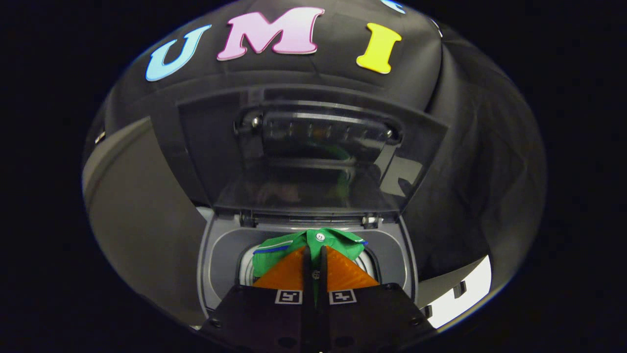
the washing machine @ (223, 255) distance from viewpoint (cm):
23.9
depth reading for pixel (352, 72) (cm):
45.6
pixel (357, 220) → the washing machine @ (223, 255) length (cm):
27.6
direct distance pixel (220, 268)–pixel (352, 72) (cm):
76.9
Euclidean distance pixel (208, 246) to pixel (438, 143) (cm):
44.1
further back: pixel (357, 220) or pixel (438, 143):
pixel (357, 220)
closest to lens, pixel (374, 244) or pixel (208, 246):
pixel (208, 246)
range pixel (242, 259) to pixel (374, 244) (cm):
28.7
